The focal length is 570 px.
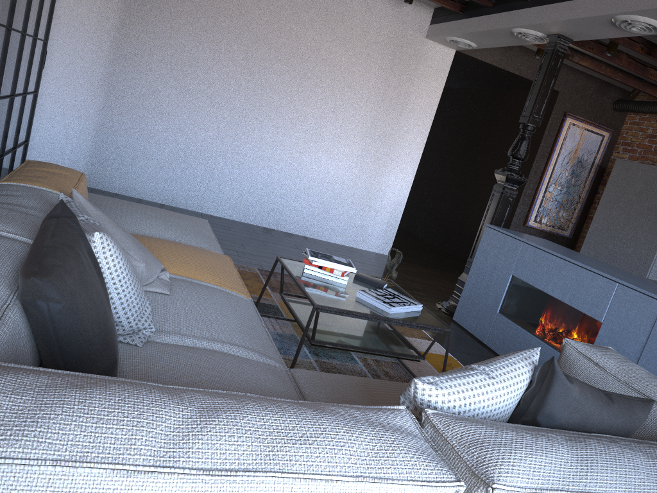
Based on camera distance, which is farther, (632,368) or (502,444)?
(632,368)

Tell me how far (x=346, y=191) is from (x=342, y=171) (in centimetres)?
23

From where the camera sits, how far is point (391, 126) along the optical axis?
20.6 feet

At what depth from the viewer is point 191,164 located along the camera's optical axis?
575cm

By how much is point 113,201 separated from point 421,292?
9.83 feet

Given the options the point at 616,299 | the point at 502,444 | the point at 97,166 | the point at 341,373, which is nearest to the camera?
the point at 502,444

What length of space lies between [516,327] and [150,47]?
4.08 metres

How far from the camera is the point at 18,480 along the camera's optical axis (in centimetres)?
74

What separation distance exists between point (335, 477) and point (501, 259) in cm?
359

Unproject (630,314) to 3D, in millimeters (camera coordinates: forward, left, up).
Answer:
(3154, -1673, -355)

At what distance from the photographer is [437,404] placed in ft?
4.19

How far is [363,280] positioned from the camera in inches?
128

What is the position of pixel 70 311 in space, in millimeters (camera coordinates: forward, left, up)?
(1243, 564, -133)

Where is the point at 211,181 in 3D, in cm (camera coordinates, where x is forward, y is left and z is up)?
(586, 121, 70)

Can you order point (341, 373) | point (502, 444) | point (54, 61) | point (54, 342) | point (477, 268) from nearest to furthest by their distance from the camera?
1. point (502, 444)
2. point (54, 342)
3. point (341, 373)
4. point (477, 268)
5. point (54, 61)

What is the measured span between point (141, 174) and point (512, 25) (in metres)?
3.67

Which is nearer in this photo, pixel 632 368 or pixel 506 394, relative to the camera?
pixel 506 394

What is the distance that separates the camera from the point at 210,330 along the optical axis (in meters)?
1.92

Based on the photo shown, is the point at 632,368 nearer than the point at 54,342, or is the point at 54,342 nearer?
the point at 54,342

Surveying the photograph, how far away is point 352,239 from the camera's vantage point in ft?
21.4

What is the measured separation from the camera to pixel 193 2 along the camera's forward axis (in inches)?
210

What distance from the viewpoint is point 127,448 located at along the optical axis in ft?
2.68

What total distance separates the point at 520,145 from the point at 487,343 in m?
1.64
